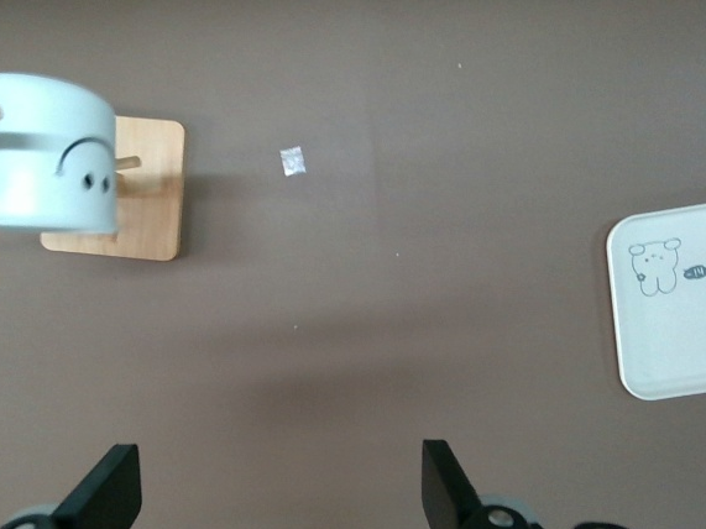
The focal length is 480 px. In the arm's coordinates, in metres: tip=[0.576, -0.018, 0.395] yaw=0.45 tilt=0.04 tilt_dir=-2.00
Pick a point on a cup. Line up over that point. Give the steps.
Cup: pixel (34, 168)
Going straight down, the gripper lands at: (316, 286)
Gap right in the image: about -0.143 m
Gap up in the image: about 0.110 m
Image right, in the arm's axes = (cos(yaw), sin(yaw)) = (cos(0.45), sin(0.45)) = (0.900, 0.435)
Image up, in the arm's axes = (-sin(yaw), cos(yaw)) = (-0.435, 0.900)
Move = gap right * image right + gap up * image up = -0.143 * (0.900, 0.435) + 0.110 * (-0.435, 0.900) = (-0.177, 0.037) m
Target = tip + move = (0.576, -0.018) + (-0.177, 0.037) = (0.399, 0.019) m
Distance to move = sqrt((-0.177)^2 + 0.037^2) = 0.181 m
Lined up to begin with (within 0.02 m)? 0.181 >= 0.02, so no
